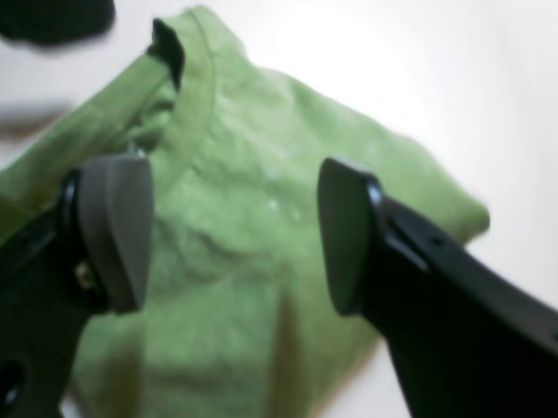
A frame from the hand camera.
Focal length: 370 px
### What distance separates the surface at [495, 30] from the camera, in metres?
0.273 m

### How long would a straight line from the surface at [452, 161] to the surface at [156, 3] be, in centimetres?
23.5 cm

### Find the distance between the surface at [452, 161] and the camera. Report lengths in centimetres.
23.5 cm

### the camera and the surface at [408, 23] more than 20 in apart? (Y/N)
N

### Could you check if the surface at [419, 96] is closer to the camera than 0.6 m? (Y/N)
Y

